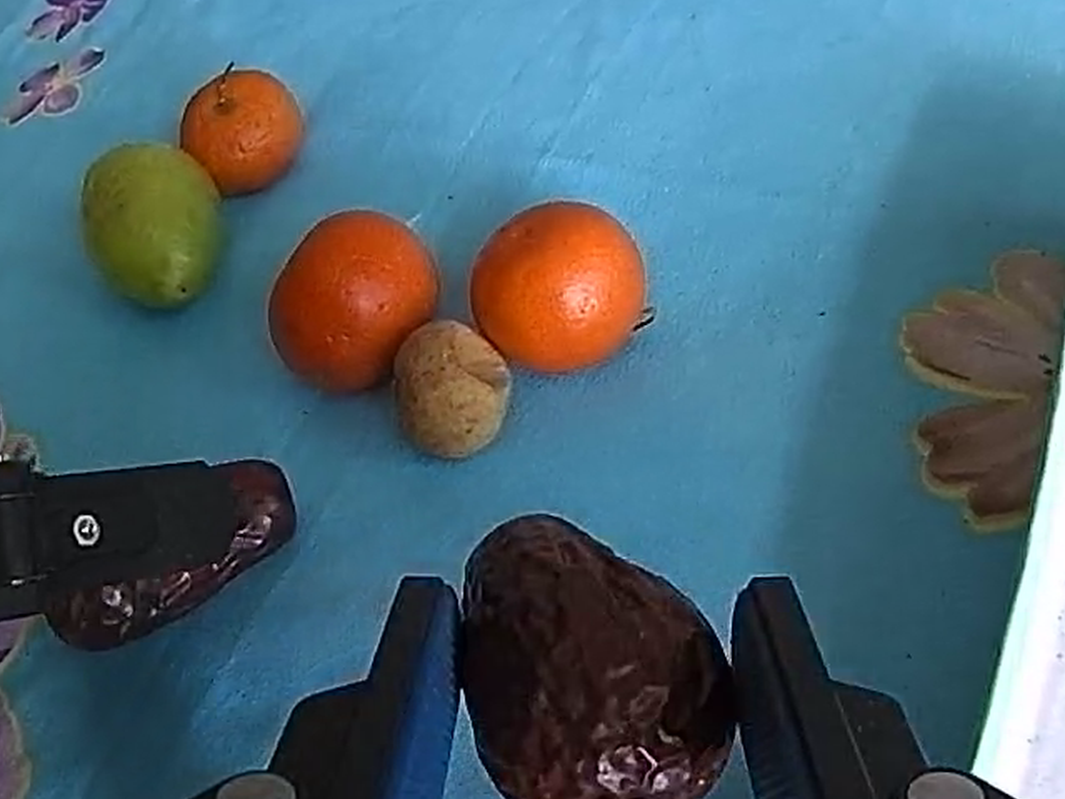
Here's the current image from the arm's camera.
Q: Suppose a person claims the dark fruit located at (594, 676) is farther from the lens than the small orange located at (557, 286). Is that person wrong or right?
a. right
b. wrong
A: b
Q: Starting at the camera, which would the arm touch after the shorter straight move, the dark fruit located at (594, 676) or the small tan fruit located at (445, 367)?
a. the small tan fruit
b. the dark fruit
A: b
